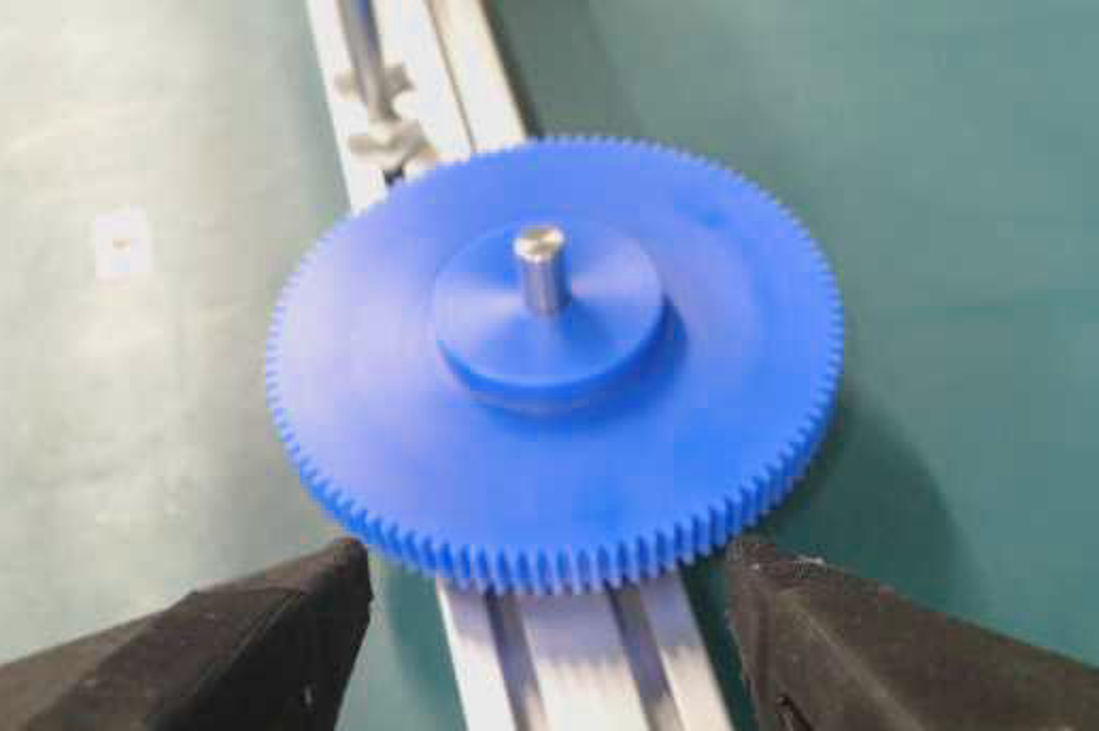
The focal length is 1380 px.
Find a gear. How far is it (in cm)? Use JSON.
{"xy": [502, 440], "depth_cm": 34.0}
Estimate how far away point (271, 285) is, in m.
0.451
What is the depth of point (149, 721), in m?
0.093
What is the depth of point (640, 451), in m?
0.335
